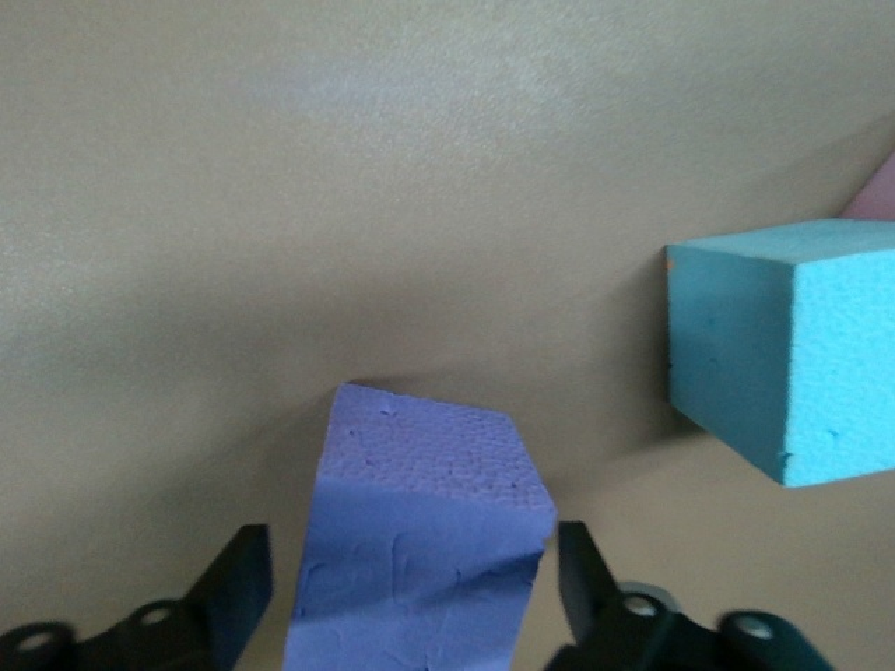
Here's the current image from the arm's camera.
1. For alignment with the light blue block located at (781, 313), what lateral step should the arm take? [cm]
right: 9.2
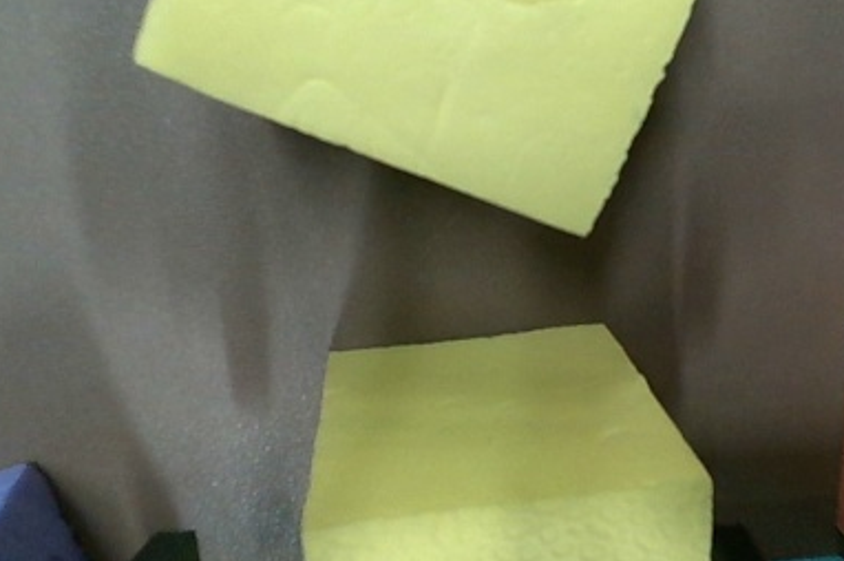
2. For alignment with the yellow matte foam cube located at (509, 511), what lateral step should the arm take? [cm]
right: 1.0
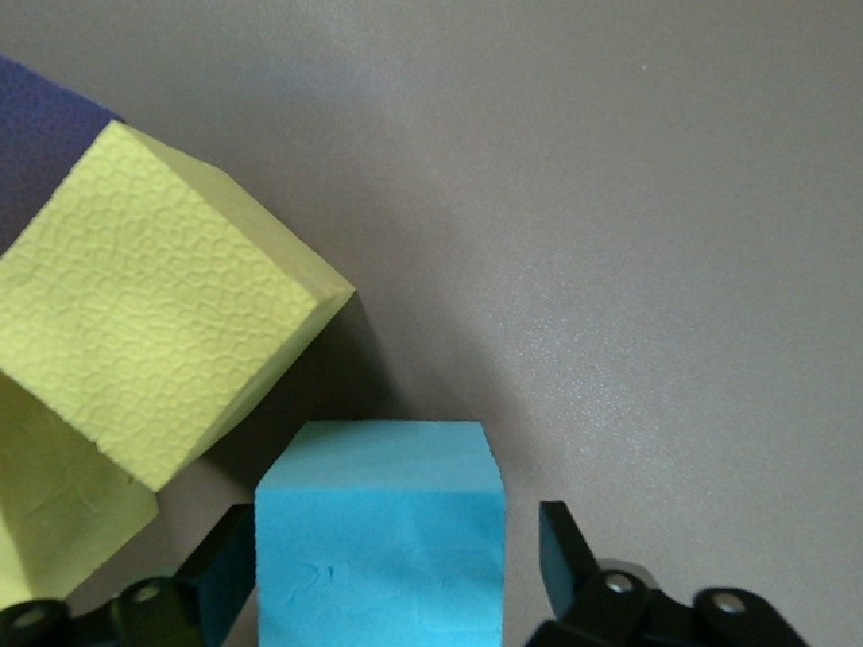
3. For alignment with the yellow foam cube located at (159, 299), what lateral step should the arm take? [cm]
left: 5.1
